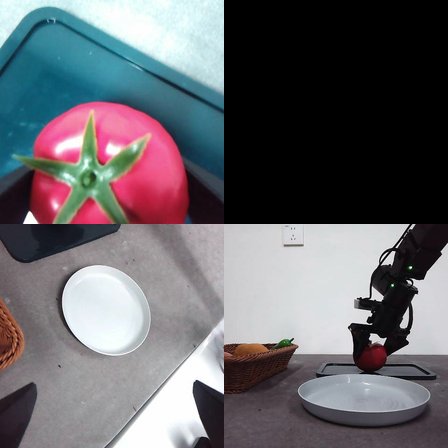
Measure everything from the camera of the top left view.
The side-to-side move that centers the gripper on the green stem at (88, 176) is 0.3 in left.
